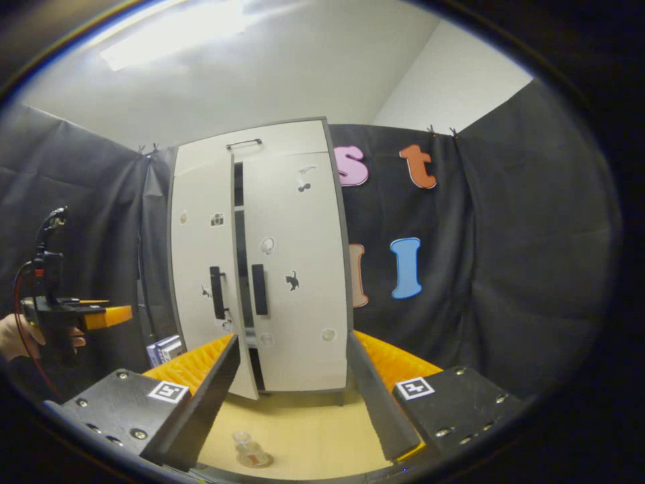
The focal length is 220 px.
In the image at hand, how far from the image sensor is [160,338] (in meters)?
0.666

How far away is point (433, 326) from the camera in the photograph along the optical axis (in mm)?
936

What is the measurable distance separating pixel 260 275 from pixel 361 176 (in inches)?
27.99

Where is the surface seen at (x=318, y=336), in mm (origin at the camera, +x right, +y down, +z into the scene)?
(-4, 277, 509)

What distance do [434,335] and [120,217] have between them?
1643 millimetres

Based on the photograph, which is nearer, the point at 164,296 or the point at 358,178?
the point at 164,296

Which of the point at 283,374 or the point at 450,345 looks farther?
the point at 450,345

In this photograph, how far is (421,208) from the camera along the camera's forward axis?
0.955 m

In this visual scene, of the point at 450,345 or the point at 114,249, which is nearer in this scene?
the point at 114,249

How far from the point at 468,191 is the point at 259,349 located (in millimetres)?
1236

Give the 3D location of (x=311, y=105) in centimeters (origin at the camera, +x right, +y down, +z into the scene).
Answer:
(-5.5, -170.8, 194.3)

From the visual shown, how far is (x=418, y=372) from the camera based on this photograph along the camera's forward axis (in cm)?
8.6

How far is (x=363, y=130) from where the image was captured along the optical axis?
0.978 meters

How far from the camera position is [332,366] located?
506 mm

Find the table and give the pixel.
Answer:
(297, 437)

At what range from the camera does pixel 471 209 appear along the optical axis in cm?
93.9

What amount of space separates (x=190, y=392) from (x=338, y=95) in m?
2.552

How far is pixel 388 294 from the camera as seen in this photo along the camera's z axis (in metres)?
0.926
